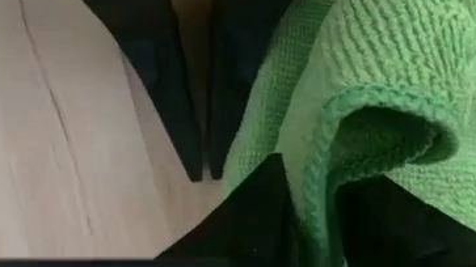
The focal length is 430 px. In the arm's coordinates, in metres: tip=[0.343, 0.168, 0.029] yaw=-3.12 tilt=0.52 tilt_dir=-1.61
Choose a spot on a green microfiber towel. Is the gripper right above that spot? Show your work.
Green microfiber towel: at (424, 55)
Going straight down, the gripper lands at: (319, 169)
Offset right in the picture ~ 0.018 m
Offset up in the picture ~ 0.023 m
Picture right, in the arm's axes = (cos(yaw), sin(yaw)) = (cos(-3.12), sin(-3.12)) = (-1.000, -0.022)
Picture up, in the arm's axes = (-sin(yaw), cos(yaw)) = (0.022, -1.000)
Move = offset right * picture right + offset up * picture up = 0.018 * (-1.000, -0.022) + 0.023 * (0.022, -1.000) = (-0.017, -0.023) m
Target = tip + move = (0.343, 0.168) + (-0.017, -0.023) = (0.326, 0.145) m
Distance to move = sqrt((-0.017)**2 + (-0.023)**2) = 0.029 m
Lined up (within 0.02 m)? 0.029 >= 0.02, so no
